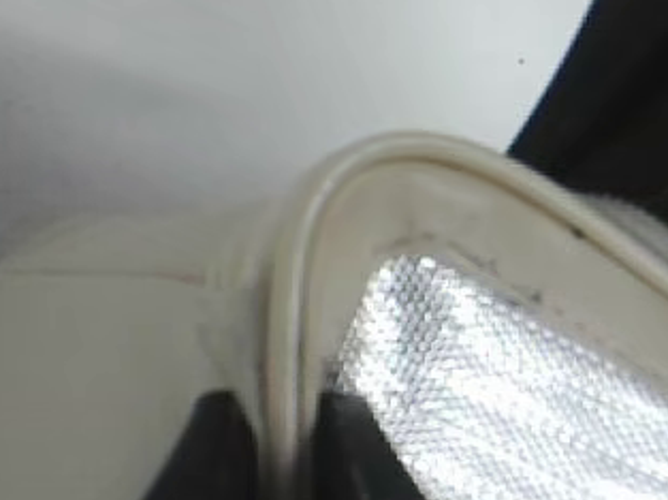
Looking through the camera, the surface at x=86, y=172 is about 26.4cm away.
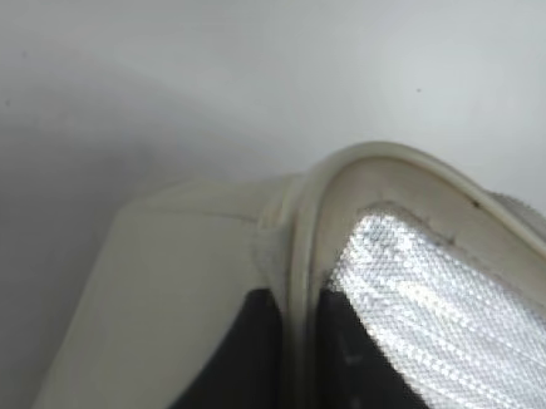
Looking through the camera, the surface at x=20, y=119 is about 24.8cm away.
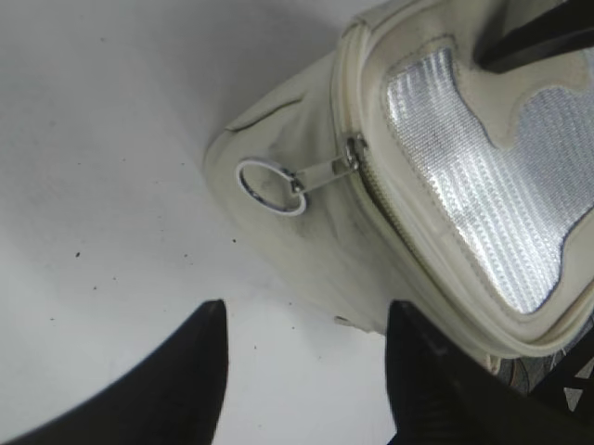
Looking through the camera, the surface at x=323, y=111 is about 15.3cm away.
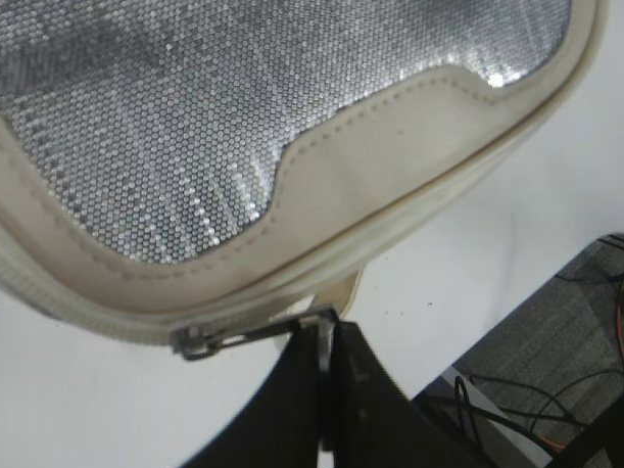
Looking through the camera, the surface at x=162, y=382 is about 24.6cm away.
